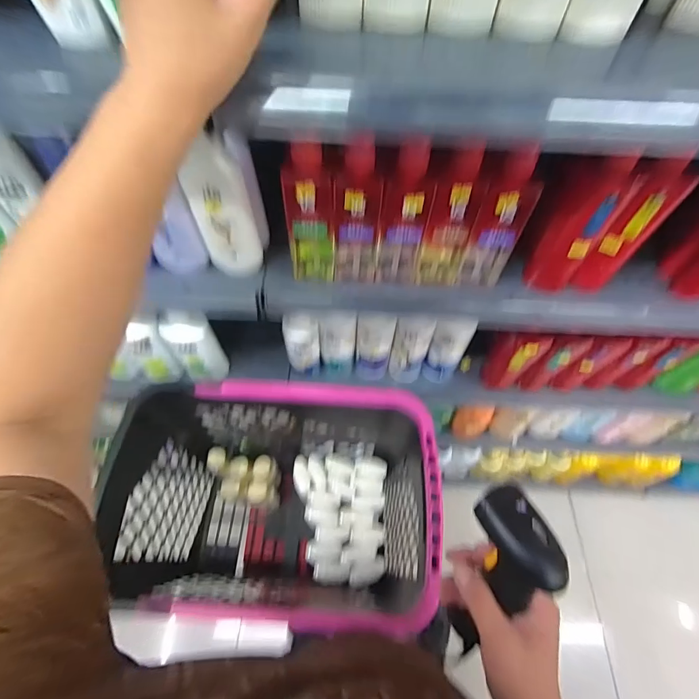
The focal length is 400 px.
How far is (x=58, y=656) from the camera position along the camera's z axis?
0.19 m

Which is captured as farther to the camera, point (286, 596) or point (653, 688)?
point (653, 688)

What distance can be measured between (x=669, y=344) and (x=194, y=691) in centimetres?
87.7

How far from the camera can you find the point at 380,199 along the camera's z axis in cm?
47.2

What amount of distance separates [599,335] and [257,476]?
781mm

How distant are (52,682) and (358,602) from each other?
0.69 meters

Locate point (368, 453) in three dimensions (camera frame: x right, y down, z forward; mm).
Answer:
(46, 254, 974)

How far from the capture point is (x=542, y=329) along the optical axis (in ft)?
2.30

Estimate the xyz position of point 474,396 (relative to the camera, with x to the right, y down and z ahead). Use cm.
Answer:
(32.2, 12.2, 102.3)

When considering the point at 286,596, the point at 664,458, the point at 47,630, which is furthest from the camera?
the point at 664,458

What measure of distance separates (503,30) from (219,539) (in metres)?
1.13

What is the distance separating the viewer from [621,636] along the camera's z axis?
1767 millimetres

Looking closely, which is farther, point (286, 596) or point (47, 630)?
point (286, 596)

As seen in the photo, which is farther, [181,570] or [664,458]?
[664,458]

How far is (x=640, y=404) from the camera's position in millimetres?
975

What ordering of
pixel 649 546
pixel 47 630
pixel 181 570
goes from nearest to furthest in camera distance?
pixel 47 630 → pixel 181 570 → pixel 649 546

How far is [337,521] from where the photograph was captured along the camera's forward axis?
91.3 centimetres

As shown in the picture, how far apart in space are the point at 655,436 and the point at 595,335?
64.2 cm

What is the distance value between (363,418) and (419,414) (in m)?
0.28

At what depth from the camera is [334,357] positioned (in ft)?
2.71

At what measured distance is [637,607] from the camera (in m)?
1.69

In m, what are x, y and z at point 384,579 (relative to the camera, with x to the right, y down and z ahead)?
(0.075, 0.490, 0.848)

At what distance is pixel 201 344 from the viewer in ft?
2.53
